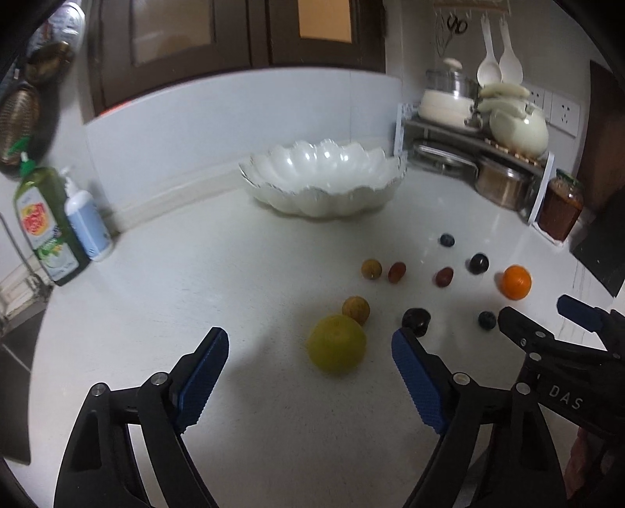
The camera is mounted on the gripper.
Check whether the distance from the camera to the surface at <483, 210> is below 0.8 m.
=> yep
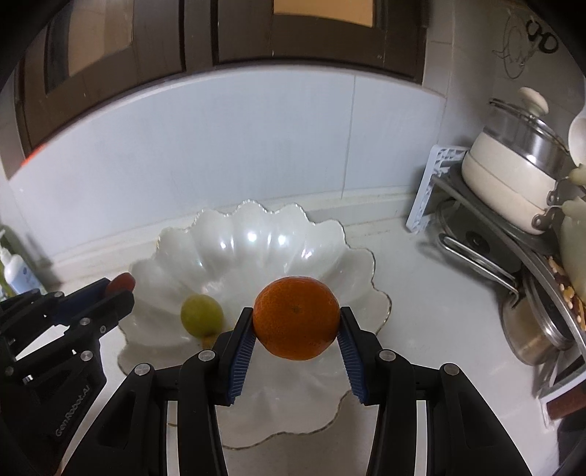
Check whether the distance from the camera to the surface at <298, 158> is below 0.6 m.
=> yep
